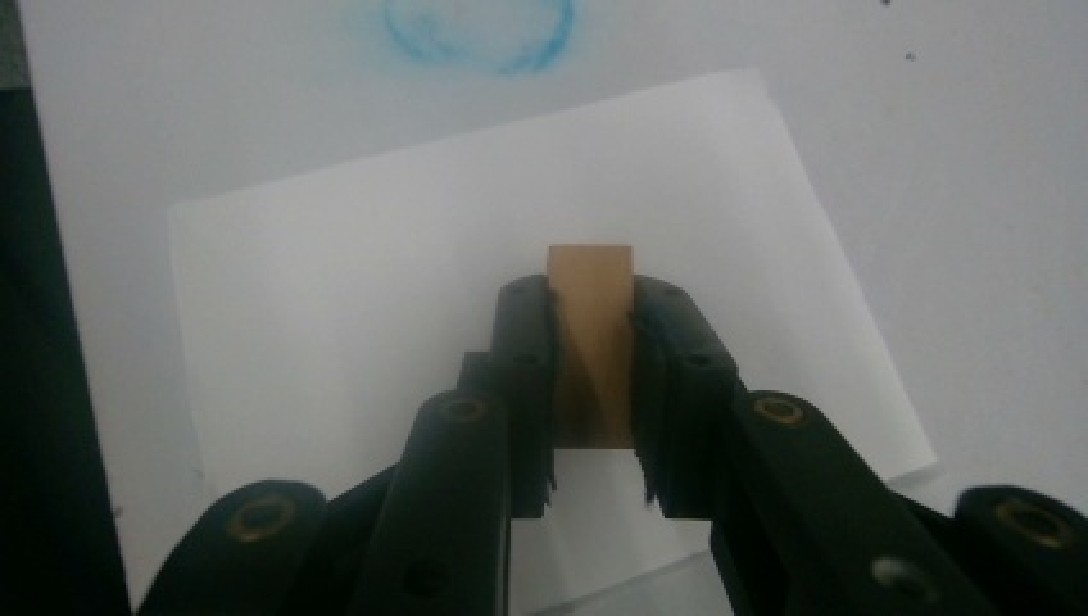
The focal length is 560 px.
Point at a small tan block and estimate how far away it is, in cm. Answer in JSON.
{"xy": [591, 340], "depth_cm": 9.9}
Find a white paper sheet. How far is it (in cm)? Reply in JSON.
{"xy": [334, 296], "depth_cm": 12.1}
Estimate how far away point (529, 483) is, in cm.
8.1
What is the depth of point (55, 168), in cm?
12.2
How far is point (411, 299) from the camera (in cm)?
12.2
